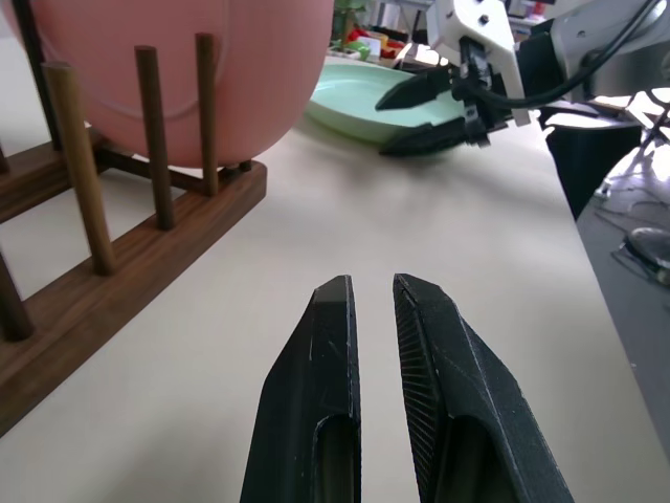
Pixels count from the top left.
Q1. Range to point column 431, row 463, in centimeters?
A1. Its depth is about 6.4 cm.

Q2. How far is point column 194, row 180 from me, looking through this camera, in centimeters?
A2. It's 24.2 cm away.

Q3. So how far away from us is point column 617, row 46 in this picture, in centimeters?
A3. Around 26.3 cm.

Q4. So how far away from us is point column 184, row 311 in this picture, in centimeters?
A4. Estimated at 18.6 cm.

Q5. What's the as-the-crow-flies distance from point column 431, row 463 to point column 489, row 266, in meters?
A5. Somewhere around 0.210 m.

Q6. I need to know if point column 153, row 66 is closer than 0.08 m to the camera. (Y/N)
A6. N

